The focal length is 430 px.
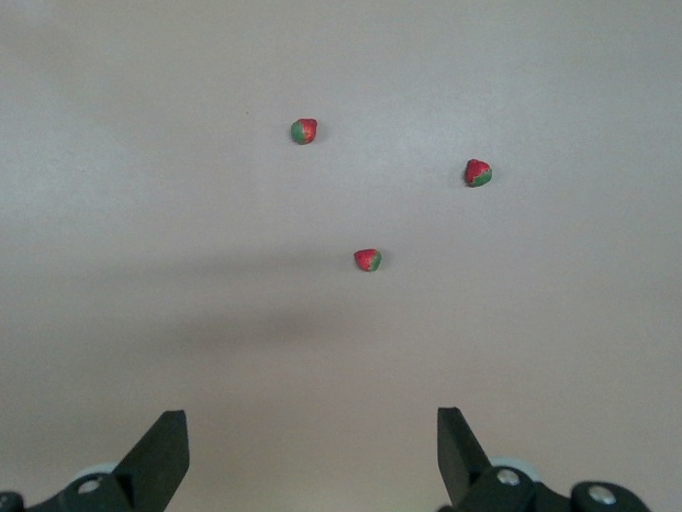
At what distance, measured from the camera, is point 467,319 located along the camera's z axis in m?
0.616

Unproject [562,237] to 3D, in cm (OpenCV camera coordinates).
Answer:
(31.2, -2.5, 59.4)

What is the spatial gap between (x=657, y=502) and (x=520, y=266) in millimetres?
438

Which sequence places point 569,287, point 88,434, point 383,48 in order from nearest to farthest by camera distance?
point 383,48 → point 569,287 → point 88,434

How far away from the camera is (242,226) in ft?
1.981

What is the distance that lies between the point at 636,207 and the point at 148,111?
686 millimetres

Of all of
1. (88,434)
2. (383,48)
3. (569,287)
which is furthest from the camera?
(88,434)

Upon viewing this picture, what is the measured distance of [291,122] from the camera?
0.580 m

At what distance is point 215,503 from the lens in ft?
2.205

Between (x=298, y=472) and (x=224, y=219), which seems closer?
(x=224, y=219)

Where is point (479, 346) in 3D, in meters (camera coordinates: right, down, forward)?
(0.203, 0.133, 0.622)

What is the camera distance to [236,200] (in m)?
0.598

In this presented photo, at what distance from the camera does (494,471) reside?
0.350ft

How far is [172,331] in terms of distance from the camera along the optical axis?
631 mm

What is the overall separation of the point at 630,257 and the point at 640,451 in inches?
11.87

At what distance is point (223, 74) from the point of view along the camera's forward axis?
0.572 meters

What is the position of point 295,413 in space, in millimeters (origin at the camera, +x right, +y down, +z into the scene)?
(-69, 241, 645)

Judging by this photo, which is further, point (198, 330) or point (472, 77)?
point (198, 330)

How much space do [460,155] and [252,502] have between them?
620mm

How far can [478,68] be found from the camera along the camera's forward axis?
0.562 metres

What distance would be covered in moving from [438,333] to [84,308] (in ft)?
1.732

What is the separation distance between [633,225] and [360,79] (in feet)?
1.403
